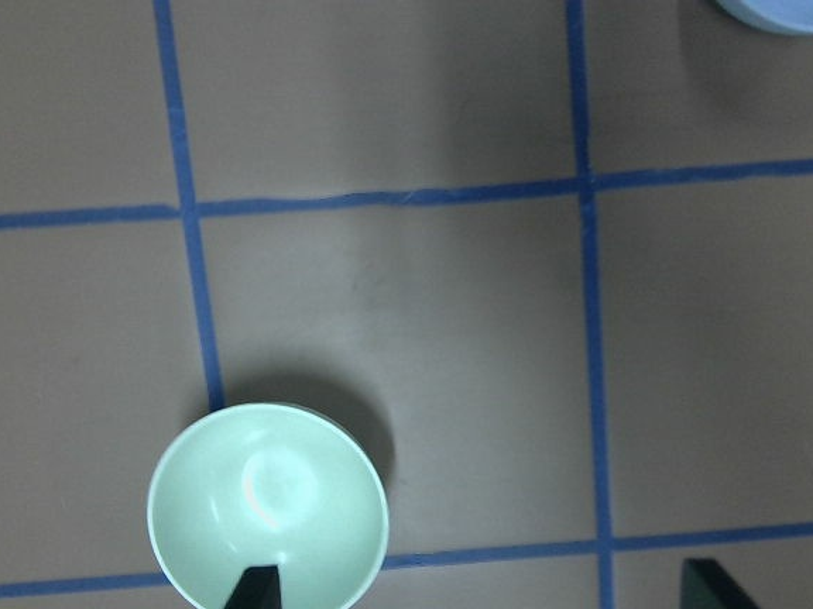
How far do I need to slide sideways to line up with the green bowl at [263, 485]? A rough figure will do.
Answer:
Left by 5 inches.
